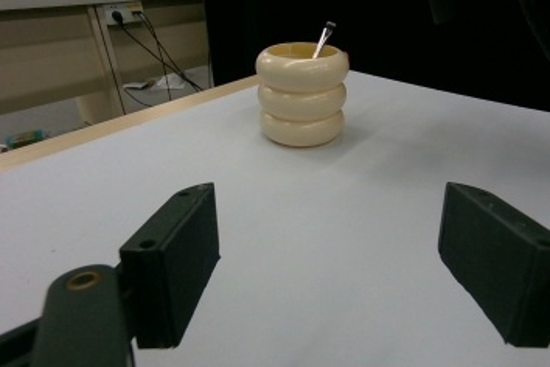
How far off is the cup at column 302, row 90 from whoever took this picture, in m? 0.354m.
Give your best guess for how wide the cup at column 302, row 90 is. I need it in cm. 9.8cm.
